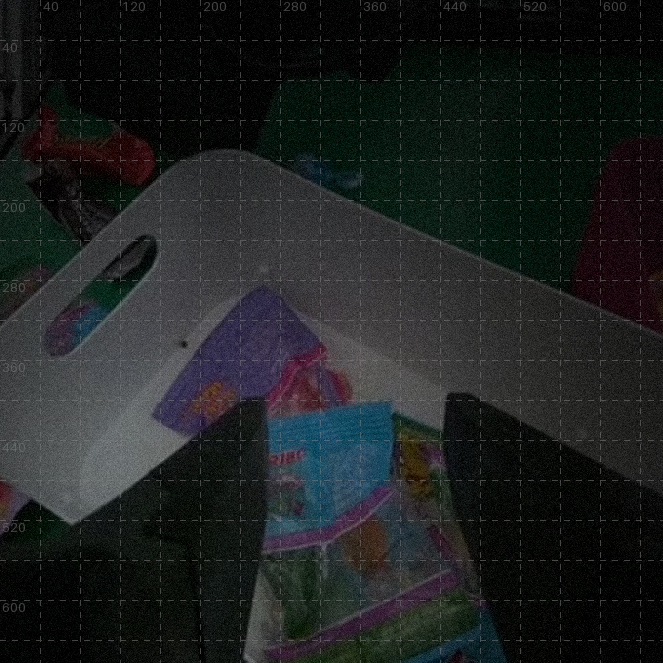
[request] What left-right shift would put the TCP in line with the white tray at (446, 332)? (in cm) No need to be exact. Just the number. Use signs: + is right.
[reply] +5
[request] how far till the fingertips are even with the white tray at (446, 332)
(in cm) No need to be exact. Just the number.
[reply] 11
